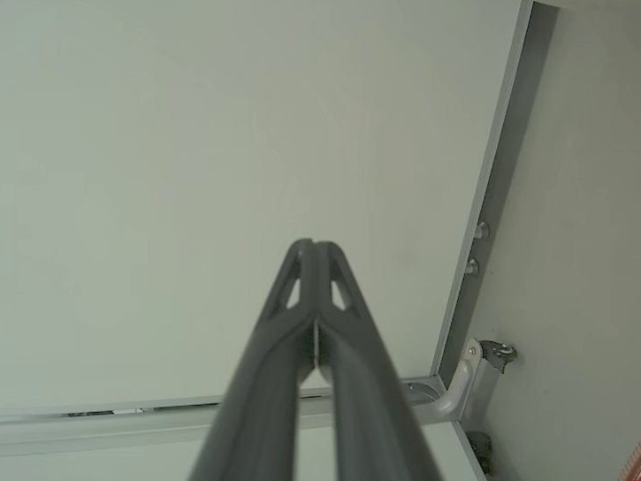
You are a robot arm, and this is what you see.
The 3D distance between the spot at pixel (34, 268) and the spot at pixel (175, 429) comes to 41.0cm.
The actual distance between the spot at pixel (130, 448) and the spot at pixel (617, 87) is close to 100.4cm.
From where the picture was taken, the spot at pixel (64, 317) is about 81.5cm away.
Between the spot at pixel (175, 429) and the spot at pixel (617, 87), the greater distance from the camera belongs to the spot at pixel (175, 429).
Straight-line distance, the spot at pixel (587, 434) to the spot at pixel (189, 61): 80.9cm.
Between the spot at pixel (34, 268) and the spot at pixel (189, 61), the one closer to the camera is the spot at pixel (189, 61).
